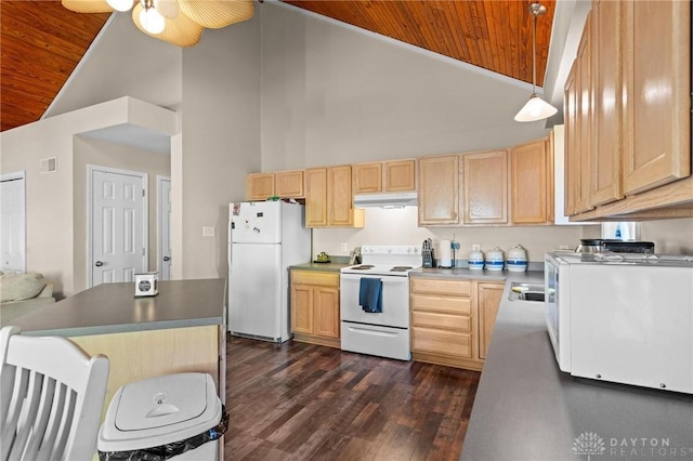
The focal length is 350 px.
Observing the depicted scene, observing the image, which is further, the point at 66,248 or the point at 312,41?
the point at 312,41

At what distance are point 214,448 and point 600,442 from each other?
123 centimetres

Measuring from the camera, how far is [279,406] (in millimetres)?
2635

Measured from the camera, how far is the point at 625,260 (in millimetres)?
1058

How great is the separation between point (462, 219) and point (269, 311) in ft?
8.05

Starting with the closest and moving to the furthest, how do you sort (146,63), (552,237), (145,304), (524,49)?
(145,304), (524,49), (552,237), (146,63)

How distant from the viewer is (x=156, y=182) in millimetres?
4918

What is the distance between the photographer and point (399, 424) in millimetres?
2377

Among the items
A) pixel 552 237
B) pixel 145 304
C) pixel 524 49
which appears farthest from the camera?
pixel 552 237

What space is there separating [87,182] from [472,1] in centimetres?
440

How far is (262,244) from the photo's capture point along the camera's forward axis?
4156mm

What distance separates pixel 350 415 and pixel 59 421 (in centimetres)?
193

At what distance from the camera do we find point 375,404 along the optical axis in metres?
2.65

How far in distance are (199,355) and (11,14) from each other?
4.67m

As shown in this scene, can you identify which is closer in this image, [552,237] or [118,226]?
[552,237]

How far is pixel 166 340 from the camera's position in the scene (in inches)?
63.4

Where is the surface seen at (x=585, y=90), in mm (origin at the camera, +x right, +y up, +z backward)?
(983, 577, -1424)

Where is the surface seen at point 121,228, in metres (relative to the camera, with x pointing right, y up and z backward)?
(-2.89, 0.02, -4.44)

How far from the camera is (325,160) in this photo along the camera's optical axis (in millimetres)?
4703

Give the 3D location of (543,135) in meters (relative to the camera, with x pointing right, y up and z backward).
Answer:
(2.04, 0.99, -3.60)

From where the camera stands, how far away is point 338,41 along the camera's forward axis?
461 cm

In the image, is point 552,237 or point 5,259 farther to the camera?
point 5,259

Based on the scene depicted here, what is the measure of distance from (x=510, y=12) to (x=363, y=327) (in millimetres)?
3048
